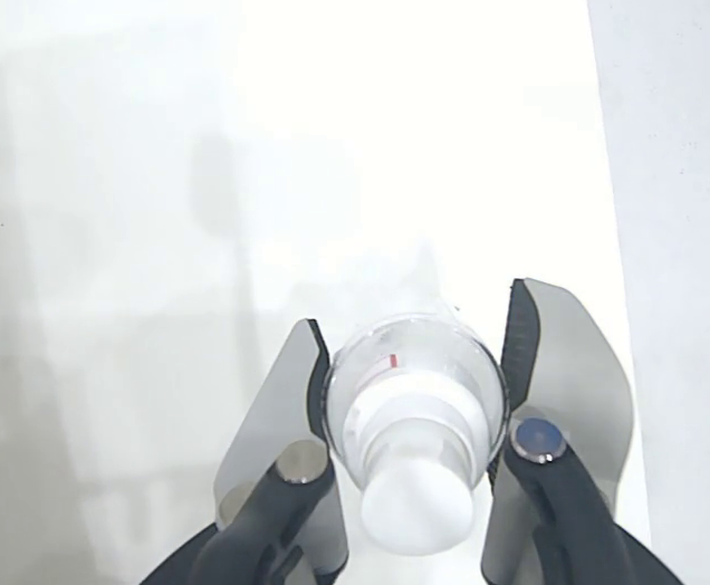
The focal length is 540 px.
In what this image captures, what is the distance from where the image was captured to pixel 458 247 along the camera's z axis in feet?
0.715

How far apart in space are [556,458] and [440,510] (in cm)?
2.1

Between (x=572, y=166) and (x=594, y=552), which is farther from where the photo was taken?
(x=572, y=166)

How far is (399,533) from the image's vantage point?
8.2cm

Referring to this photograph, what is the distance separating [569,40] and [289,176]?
12.7cm

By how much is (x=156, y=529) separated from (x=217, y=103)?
178 millimetres

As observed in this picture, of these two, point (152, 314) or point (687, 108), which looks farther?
point (687, 108)

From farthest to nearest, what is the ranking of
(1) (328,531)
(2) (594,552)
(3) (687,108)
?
(3) (687,108) > (1) (328,531) > (2) (594,552)

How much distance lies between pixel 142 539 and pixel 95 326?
3.65 inches

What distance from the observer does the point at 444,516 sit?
0.080m

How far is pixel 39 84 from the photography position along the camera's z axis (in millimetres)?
226

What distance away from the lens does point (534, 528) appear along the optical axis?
0.078 metres

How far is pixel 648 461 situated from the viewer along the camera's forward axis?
808 mm

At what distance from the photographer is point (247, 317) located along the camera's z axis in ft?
0.745

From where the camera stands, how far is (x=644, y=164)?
78.3 centimetres

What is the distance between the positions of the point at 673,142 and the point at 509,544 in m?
0.881

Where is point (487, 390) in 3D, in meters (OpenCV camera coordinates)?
(0.024, 0.019, 0.097)

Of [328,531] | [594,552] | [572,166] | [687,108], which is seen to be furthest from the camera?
[687,108]

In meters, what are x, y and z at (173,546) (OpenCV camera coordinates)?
(-0.078, 0.110, 0.239)

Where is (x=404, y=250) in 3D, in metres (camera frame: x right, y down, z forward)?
(0.019, -0.014, 0.220)

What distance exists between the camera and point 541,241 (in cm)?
21.5

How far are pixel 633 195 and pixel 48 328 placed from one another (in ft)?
2.621

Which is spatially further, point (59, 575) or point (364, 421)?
point (59, 575)
